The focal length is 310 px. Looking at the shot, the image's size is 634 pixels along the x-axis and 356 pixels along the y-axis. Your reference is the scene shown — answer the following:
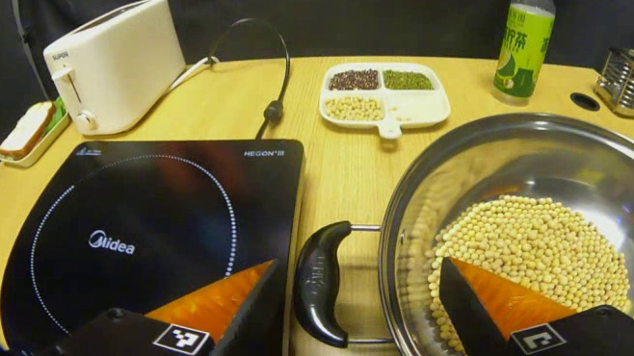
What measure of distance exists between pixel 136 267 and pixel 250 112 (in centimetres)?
26.7

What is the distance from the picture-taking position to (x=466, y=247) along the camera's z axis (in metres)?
0.192

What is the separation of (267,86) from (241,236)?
0.308m

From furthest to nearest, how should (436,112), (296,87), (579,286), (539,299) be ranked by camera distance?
(296,87) → (436,112) → (579,286) → (539,299)

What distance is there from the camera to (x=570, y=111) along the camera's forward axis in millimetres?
311

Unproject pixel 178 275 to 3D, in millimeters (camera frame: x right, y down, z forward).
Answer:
(-83, 67, 163)

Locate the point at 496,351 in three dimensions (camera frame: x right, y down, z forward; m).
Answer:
(0.054, 0.069, 0.074)

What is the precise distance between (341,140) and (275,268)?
20.2 cm

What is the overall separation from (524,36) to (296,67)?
13.39 inches

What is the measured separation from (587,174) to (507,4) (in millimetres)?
486

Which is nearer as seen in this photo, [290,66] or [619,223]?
[619,223]

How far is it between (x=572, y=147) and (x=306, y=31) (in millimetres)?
502

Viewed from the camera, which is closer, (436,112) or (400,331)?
(400,331)

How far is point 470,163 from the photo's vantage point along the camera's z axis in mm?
200

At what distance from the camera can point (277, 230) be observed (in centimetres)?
18.8

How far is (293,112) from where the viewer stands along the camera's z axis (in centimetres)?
36.7

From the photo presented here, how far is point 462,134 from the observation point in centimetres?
19.3

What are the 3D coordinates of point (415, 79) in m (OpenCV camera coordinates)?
(0.131, -0.150, 0.378)

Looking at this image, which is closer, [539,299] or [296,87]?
[539,299]

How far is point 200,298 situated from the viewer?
116 millimetres

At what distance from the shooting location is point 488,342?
81mm

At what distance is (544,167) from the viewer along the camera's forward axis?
0.670 ft

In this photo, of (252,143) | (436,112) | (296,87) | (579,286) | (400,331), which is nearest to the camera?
(400,331)
